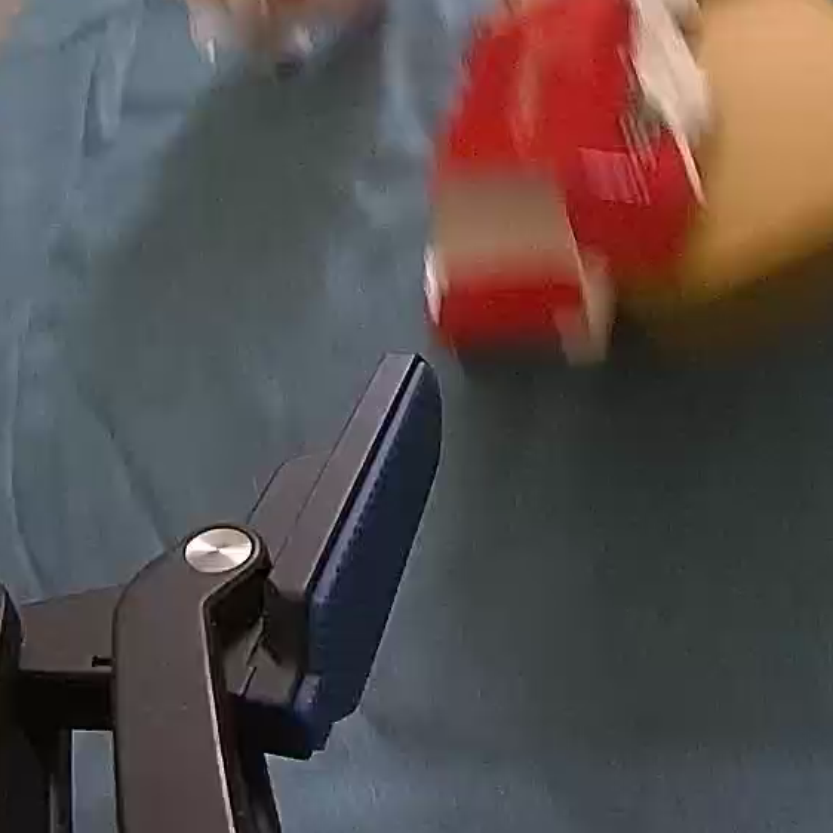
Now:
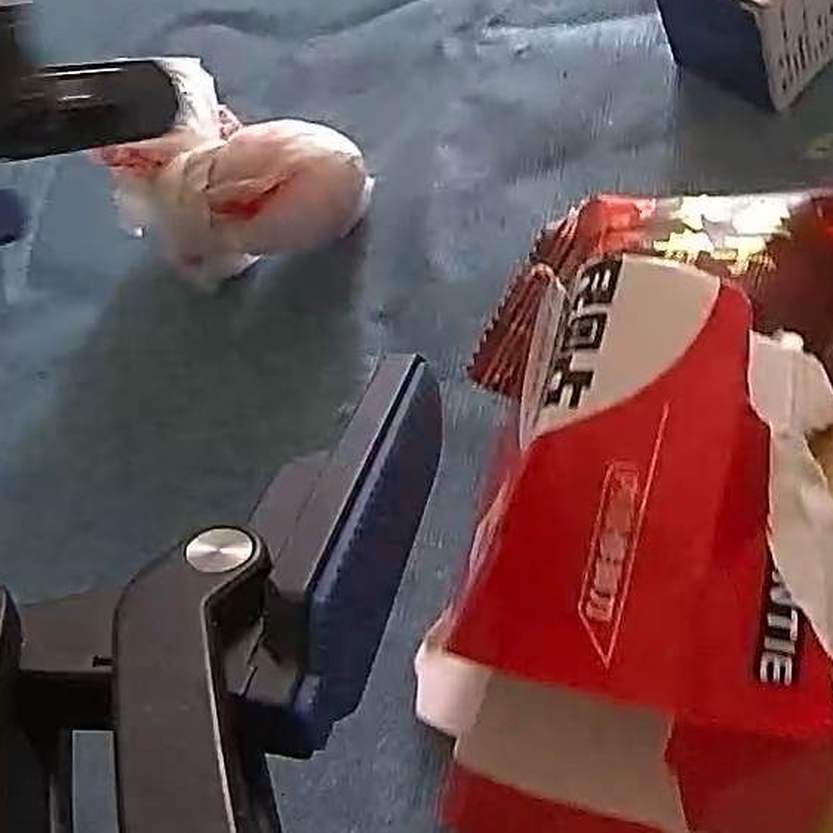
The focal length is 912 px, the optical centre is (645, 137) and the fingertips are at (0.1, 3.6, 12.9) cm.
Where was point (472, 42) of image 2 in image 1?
out of view
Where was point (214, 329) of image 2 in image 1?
[276, 102]
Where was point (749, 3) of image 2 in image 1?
out of view
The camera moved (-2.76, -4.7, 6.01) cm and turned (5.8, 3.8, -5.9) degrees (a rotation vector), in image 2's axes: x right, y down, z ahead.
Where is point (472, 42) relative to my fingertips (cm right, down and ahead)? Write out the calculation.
Same point in image 1: out of view, so can't triangulate
Estimated depth ≈ 27.2 cm
Right of the camera ≈ -5.3 cm
Down from the camera ≈ -2.9 cm
Offset = (right, down, depth) - fingertips = (-5.3, -2.9, 27.2) - (0.1, 3.6, 12.9) = (-5.4, -6.5, 14.3) cm
Between the fingers? no
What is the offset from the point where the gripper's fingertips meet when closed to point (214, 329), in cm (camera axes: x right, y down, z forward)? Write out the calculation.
Same point in image 1: (276, 102)
Lens distortion: too large to triangulate
Estimated depth ≈ 21.5 cm
Right of the camera ≈ -11.2 cm
Down from the camera ≈ 5.0 cm
Offset = (right, down, depth) - fingertips = (-11.2, 5.0, 21.5) - (0.1, 3.6, 12.9) = (-11.3, 1.4, 8.6) cm
Between the fingers? no
